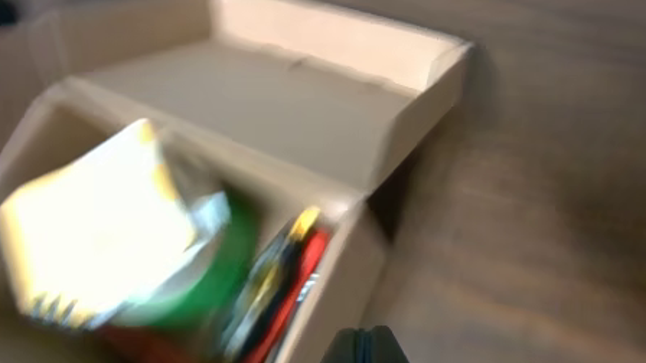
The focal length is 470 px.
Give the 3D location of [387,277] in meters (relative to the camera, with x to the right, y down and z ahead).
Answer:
(0.040, 0.059, 0.283)

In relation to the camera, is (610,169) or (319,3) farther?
(319,3)

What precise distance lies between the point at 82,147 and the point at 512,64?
0.280m

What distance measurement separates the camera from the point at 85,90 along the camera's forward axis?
26.5 centimetres

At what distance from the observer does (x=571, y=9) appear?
12.24 inches

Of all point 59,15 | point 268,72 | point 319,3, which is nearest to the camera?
point 268,72

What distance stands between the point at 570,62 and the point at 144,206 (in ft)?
0.900

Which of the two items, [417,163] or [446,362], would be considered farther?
[417,163]

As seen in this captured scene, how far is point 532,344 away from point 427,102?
5.84 inches

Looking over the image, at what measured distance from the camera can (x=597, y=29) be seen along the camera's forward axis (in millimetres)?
301

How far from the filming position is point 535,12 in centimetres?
31.8

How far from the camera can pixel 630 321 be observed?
0.239m

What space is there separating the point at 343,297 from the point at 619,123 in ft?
0.672

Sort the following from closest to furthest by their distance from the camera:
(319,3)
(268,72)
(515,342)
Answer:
(515,342)
(268,72)
(319,3)

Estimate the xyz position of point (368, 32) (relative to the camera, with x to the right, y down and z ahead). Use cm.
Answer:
(3.0, -9.7, 30.5)

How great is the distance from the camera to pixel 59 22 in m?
0.270

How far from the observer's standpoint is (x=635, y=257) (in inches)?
9.83

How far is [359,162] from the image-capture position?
0.224m

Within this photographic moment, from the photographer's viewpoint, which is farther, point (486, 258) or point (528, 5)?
point (528, 5)

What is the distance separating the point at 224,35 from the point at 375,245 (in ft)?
0.698

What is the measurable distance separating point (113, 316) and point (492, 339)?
0.657ft

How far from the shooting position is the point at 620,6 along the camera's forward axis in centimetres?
30.2

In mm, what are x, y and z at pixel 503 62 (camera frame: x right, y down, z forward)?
(124, -81, 311)
